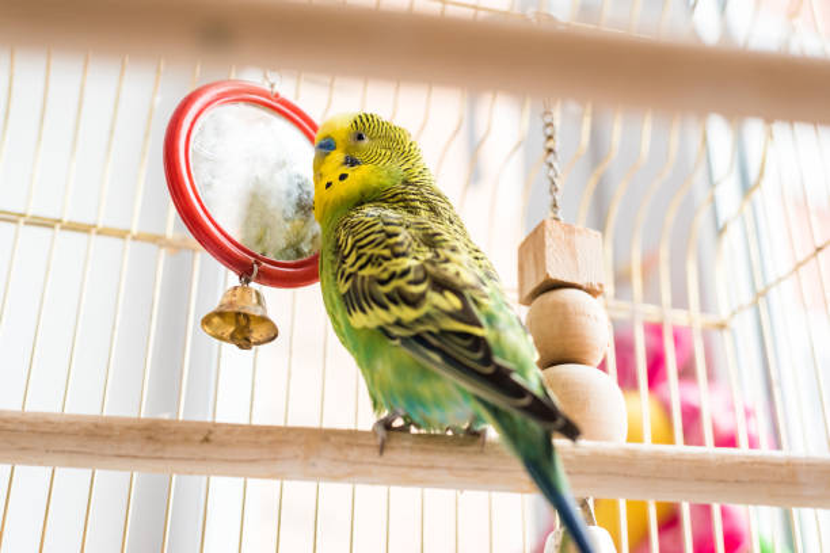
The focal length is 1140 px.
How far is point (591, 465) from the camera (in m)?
0.316
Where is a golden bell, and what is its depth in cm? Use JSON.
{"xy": [240, 319], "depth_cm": 36.2}
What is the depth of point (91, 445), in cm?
31.0
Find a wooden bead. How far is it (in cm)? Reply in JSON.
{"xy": [560, 260], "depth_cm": 38.4}
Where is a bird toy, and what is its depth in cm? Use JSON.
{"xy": [571, 324], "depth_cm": 37.1}
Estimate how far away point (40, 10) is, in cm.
18.4
